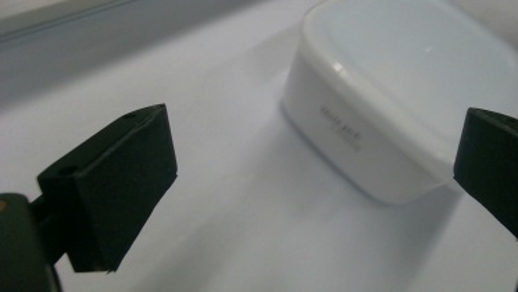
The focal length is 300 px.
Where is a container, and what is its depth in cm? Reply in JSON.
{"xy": [408, 82], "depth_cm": 14.4}
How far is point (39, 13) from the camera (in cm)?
16.9
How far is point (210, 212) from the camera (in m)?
0.150
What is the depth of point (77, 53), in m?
0.178
